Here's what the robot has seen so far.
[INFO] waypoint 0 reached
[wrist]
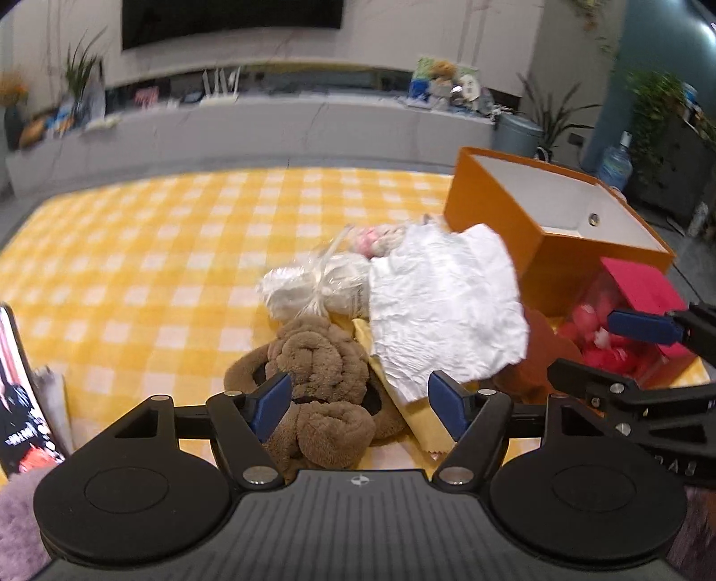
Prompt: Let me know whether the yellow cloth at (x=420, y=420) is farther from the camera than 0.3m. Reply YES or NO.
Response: NO

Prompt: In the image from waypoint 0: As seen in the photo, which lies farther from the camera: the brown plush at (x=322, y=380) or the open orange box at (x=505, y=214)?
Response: the open orange box

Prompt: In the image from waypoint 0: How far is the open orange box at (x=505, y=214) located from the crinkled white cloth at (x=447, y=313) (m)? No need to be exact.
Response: 0.16m

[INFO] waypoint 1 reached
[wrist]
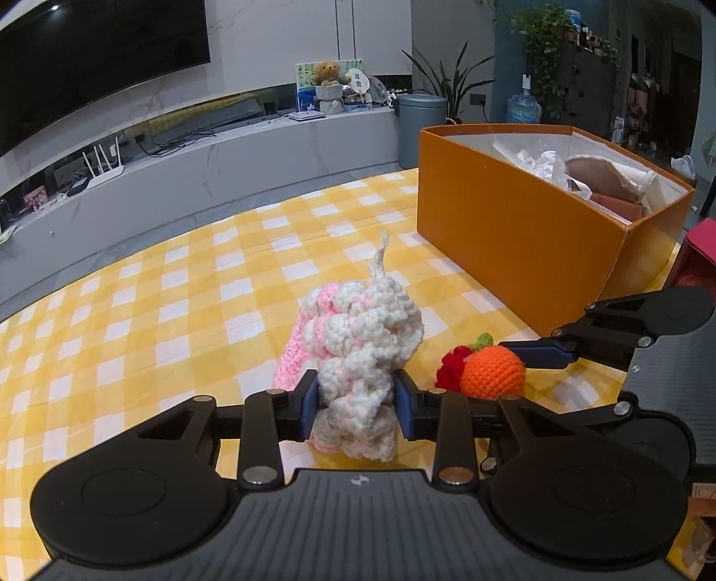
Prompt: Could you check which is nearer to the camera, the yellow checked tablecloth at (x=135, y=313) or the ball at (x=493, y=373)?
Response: the ball

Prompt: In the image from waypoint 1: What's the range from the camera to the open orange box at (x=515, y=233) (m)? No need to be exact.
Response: 0.22m

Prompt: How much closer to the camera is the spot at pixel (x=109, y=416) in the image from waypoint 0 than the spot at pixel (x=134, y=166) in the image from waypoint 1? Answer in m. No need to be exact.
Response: 0.97m

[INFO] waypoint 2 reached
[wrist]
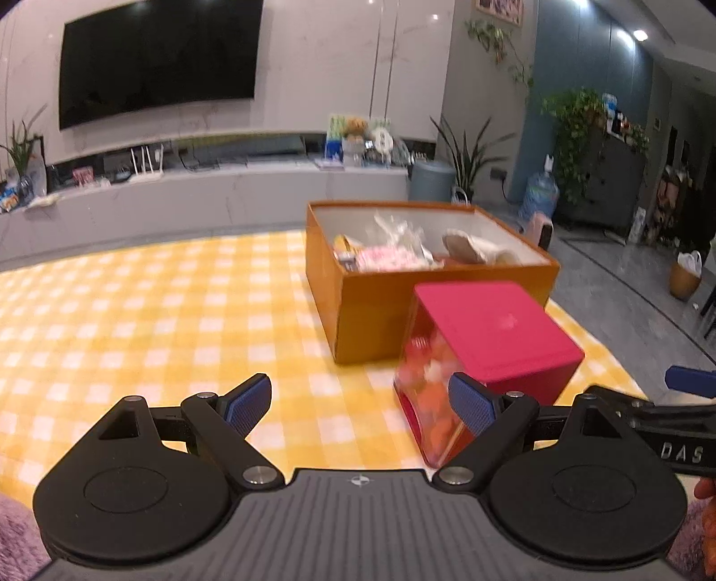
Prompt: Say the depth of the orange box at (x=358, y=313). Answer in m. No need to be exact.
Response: 0.32m

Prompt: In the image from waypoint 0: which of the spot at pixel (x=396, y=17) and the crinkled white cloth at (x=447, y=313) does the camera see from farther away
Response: the spot at pixel (x=396, y=17)

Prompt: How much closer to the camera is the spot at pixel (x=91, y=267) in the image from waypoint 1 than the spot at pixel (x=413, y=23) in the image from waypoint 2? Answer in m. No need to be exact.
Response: 0.34m

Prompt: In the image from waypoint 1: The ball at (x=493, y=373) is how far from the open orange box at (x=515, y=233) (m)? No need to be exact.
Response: 0.11m

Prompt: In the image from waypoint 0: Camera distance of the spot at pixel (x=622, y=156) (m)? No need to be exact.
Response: 1.71m

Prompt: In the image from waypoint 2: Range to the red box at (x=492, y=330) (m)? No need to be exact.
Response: 0.24m

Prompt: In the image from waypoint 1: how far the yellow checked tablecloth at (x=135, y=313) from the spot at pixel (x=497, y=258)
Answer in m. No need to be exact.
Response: 0.33m

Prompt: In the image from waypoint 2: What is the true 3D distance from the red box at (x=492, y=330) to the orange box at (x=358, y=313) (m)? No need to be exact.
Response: 0.13m

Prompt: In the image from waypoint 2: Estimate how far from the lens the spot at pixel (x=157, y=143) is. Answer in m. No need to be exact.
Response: 1.46m

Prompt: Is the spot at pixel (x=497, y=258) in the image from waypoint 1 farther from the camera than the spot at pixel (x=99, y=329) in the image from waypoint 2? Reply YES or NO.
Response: NO

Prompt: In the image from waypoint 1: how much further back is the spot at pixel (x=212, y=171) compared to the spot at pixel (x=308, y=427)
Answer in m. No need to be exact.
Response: 1.19m

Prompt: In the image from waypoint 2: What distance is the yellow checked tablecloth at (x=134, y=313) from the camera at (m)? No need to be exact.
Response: 0.38m

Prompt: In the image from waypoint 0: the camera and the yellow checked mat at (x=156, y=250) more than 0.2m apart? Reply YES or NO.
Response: YES

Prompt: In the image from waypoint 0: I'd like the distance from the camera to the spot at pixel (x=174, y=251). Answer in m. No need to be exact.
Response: 0.36m

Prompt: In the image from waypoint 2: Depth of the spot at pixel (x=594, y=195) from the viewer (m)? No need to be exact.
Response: 2.18m

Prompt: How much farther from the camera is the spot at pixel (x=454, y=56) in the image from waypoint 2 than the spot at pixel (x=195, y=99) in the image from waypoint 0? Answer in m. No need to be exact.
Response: 0.29m

